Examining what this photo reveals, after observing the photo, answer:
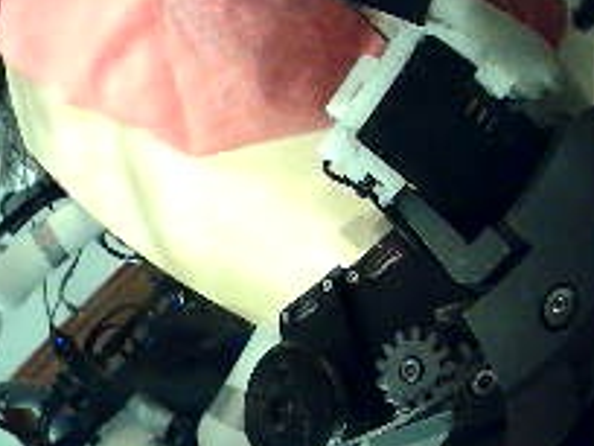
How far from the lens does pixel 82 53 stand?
0.089 m

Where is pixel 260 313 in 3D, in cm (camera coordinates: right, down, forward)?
(-3.7, 10.0, 23.6)

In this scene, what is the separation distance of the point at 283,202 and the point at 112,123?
16.1cm

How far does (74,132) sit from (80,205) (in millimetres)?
239

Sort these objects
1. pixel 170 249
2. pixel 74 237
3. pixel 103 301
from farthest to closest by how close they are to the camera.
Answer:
1. pixel 103 301
2. pixel 74 237
3. pixel 170 249

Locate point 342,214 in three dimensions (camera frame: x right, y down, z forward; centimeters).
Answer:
(2.4, -0.4, 11.8)

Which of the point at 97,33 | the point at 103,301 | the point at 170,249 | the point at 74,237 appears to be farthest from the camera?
the point at 103,301

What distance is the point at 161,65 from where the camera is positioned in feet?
0.283

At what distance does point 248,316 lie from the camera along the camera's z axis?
0.254 m

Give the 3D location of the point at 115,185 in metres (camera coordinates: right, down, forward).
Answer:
(-0.199, -0.032, 0.188)

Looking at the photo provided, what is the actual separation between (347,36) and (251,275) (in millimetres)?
180

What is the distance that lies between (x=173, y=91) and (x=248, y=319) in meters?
0.254

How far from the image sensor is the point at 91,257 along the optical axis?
1319 millimetres

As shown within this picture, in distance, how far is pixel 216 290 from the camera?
0.240 metres

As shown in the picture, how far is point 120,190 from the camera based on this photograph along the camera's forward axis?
19.0 cm

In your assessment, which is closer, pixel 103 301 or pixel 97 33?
pixel 97 33

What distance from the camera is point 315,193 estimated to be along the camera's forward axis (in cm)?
11.5

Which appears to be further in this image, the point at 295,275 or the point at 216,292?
the point at 216,292

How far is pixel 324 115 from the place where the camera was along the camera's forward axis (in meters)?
0.085

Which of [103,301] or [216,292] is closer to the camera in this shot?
[216,292]

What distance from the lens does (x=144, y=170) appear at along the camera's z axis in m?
0.151

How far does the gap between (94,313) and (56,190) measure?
89.8 centimetres
